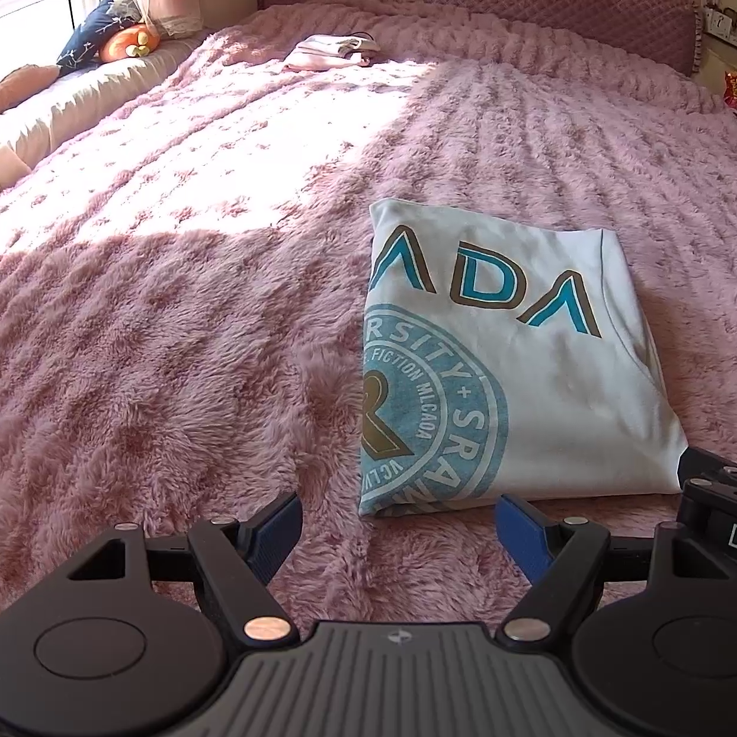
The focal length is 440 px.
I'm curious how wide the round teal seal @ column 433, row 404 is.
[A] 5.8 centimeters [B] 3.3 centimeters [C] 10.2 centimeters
C

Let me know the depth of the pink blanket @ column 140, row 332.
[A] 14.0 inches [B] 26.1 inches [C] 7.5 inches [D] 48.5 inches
A

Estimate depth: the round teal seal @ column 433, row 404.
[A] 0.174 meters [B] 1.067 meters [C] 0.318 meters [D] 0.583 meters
C

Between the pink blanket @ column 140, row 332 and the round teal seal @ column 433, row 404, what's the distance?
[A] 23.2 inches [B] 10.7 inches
B

